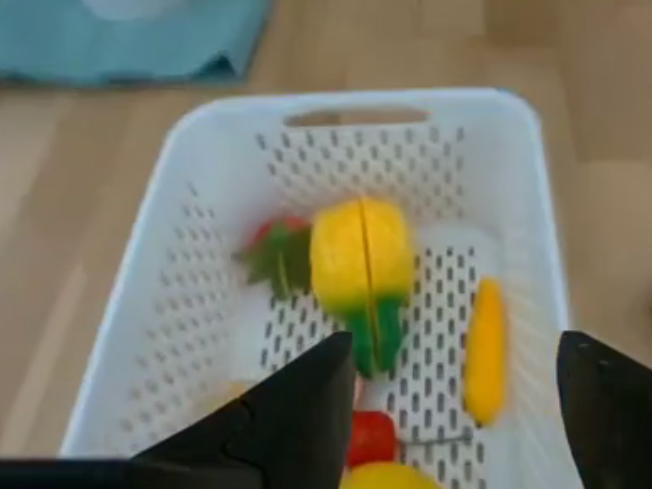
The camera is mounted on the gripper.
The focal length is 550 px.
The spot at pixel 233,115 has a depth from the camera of 23.9 centimeters.
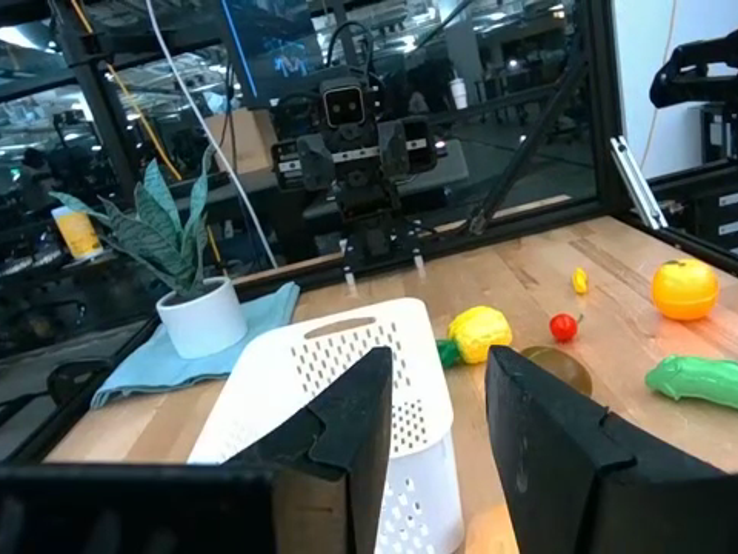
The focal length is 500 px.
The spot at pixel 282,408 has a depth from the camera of 42.0 centimeters.
